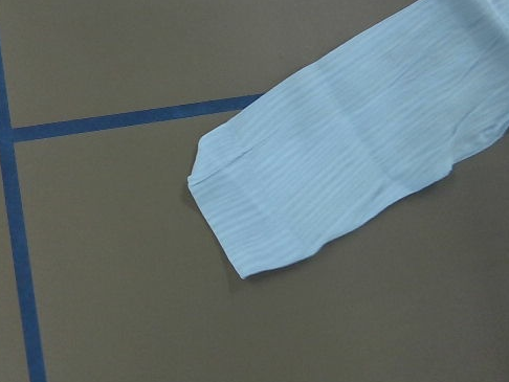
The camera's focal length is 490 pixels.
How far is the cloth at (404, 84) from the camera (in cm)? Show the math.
True size ≈ 12.5 cm
Opposite edges: (369, 29), (453, 162)
Size in pixels = √((453 − 369)² + (162 − 29)²) = 157 px
Depth = focal length × true size ÷ size in pixels = 490 × 12.5 ÷ 157 = 39.0 cm
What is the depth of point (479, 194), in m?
0.393
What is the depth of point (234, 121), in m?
0.361
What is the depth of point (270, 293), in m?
0.350
